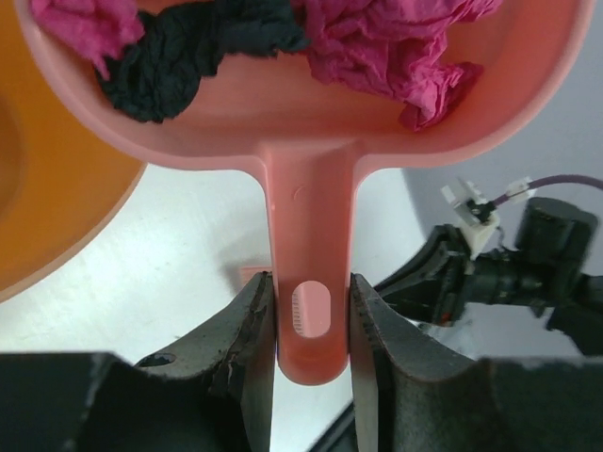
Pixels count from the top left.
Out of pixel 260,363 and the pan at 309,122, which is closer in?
Pixel 260,363
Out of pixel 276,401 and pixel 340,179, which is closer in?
Pixel 340,179
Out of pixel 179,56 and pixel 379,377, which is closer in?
Pixel 379,377
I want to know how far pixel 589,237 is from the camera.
About 38.6 centimeters
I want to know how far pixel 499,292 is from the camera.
About 42.7 centimeters
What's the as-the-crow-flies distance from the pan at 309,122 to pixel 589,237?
About 38.4 centimeters
